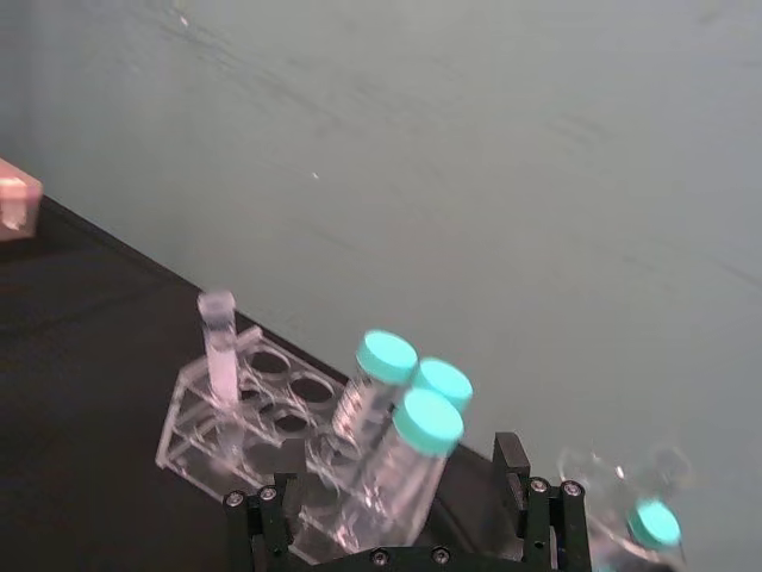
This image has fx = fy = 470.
- longest side of the test tube (centimeters): 7
